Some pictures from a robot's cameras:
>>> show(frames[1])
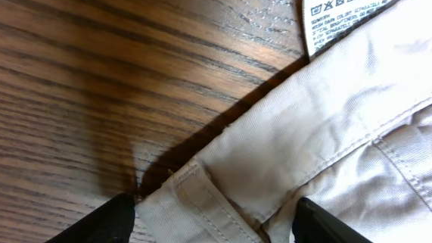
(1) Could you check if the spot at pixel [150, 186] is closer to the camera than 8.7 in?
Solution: yes
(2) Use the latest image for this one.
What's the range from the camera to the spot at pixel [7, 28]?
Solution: 2.9 in
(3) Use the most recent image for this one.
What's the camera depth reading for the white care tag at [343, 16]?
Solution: 3.1 in
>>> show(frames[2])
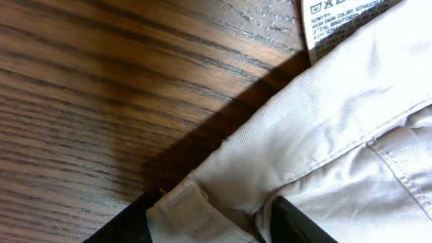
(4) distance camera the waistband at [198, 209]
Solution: 3.4 in
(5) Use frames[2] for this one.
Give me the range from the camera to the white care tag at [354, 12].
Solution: 3.1 in
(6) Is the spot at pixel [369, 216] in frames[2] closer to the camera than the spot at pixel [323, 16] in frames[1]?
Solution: no
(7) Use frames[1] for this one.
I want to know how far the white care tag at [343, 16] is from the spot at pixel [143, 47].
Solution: 2.6 in
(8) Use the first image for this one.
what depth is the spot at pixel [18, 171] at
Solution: 3.6 in
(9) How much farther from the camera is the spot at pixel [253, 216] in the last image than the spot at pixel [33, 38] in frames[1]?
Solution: 0.8 in
